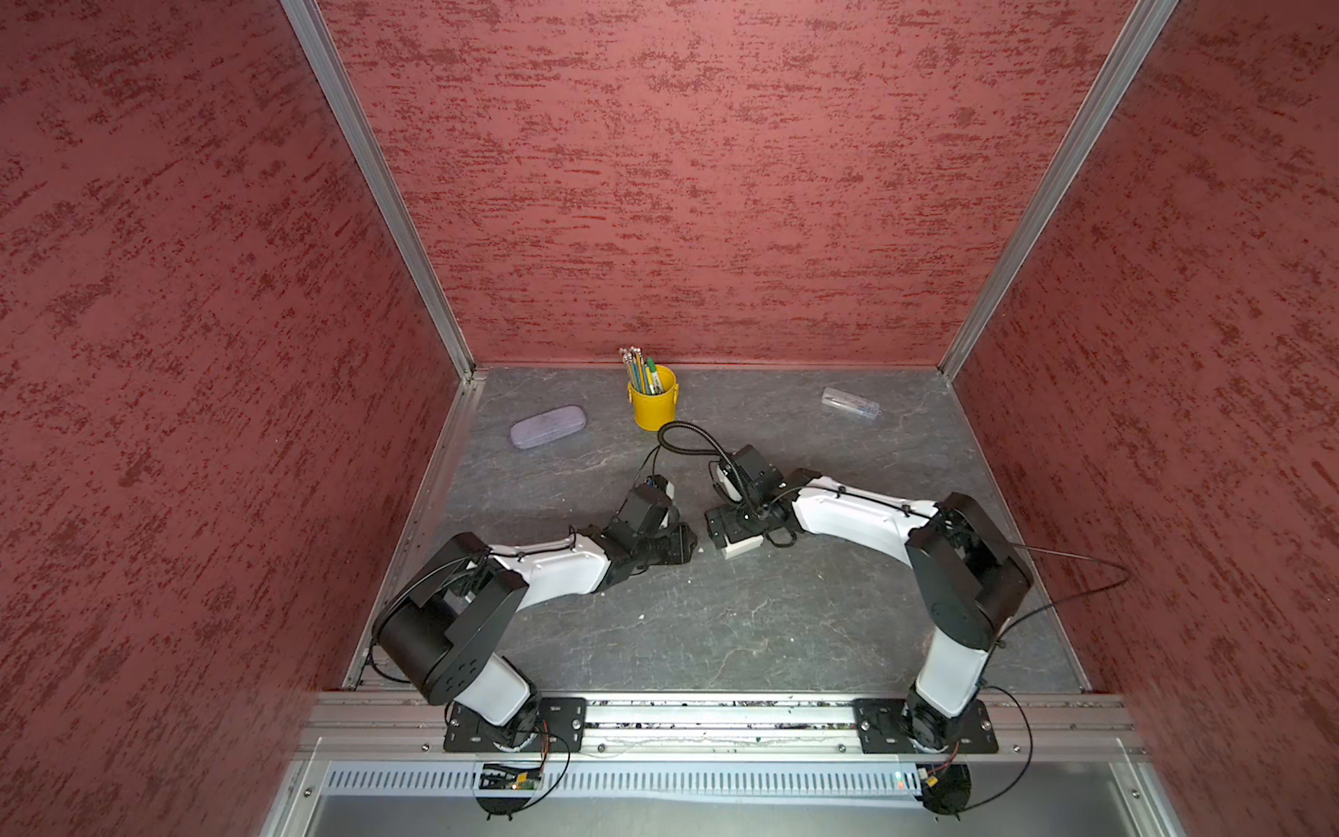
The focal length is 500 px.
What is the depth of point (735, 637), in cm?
84.2
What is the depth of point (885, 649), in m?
0.828
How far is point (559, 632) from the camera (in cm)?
84.6
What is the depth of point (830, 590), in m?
0.896
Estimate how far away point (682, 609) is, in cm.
87.1
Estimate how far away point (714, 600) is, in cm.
88.1
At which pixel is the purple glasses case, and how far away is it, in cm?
(535, 429), 107.4 cm
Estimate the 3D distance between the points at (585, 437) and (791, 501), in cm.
57.5
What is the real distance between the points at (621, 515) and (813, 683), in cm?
41.5
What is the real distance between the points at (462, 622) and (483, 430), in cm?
72.8
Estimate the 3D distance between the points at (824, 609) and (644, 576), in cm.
32.1
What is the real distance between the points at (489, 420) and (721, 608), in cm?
64.6
